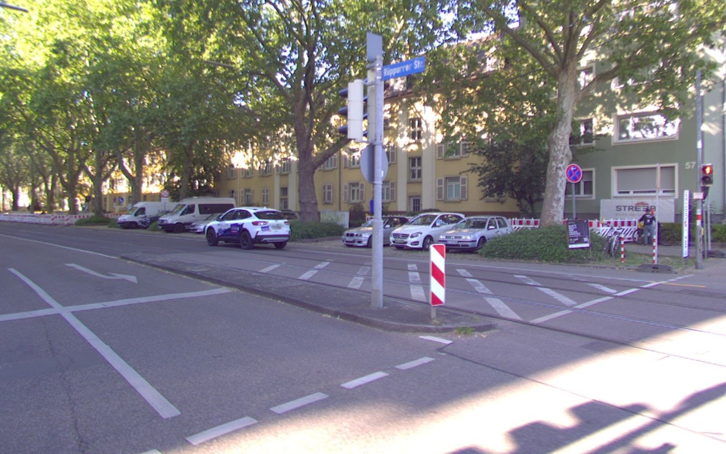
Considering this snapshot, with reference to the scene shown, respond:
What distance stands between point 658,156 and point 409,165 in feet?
55.8

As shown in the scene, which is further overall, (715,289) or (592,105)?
(592,105)

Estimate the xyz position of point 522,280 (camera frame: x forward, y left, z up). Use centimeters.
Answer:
(1142, -369, -120)

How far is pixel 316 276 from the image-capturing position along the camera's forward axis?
40.0 feet

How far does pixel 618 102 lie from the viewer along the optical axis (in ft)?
86.1

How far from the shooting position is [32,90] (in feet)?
160

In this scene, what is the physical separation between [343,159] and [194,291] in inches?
1327

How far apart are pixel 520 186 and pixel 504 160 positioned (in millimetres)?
1647

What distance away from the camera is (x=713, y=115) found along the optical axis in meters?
23.6

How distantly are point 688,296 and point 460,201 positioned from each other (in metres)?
25.4

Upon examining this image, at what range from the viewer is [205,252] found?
20640 millimetres

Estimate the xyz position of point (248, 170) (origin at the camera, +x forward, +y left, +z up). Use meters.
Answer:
(54.23, 12.62, 6.07)

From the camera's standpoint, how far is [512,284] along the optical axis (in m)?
10.8

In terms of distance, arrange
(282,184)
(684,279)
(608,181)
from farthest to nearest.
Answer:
(282,184) > (608,181) > (684,279)

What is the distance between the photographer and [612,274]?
1316 centimetres

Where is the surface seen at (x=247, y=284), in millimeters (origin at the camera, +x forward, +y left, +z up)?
(10060, 2338, -1119)

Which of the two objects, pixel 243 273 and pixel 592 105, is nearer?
pixel 243 273

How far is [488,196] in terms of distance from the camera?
107 ft

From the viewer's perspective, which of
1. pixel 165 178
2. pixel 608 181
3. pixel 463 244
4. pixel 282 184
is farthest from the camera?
pixel 165 178

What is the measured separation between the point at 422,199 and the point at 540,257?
812 inches

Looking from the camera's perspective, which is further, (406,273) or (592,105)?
(592,105)

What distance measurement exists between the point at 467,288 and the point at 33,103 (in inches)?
2059

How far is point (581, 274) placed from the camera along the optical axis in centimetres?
1305
